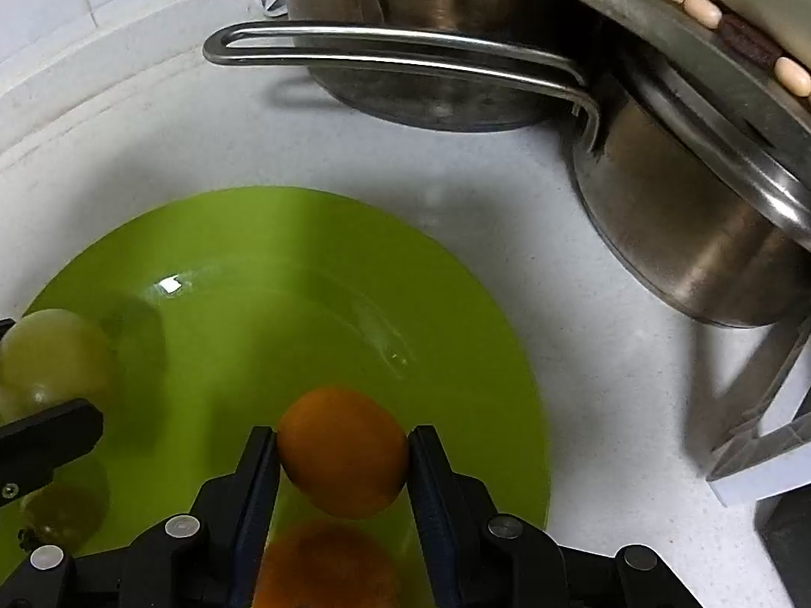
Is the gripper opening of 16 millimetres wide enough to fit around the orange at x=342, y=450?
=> no
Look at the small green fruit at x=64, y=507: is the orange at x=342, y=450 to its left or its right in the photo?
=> right
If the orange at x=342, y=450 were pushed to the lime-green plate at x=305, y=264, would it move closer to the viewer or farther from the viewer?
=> farther
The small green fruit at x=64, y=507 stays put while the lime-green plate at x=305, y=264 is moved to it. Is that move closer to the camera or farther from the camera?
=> closer
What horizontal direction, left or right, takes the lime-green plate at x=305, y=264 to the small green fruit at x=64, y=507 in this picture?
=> left
